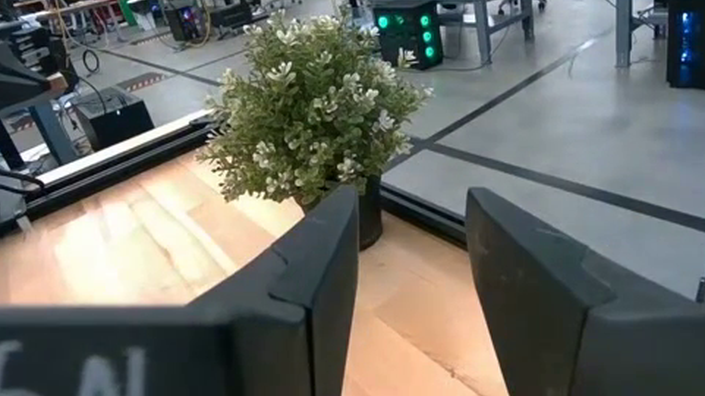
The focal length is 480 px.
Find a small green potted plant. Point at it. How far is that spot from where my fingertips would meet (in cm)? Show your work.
Where the fingertips would meet: pixel (419, 213), depth ≈ 10.9 cm
Small green potted plant: pixel (321, 104), depth ≈ 35.4 cm
Forward = object depth − fingertip depth = 35.4 − 10.9 = 24.5 cm
Right of the fingertips ≈ -4.8 cm
Down from the fingertips ≈ -3.8 cm
Distance = √(forward² + right² + down²) = √(24.5² + (-4.8)² + (-3.8)²) = 25.3 cm
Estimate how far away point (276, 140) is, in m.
0.368
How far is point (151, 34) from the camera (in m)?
5.508
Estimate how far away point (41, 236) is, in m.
0.607
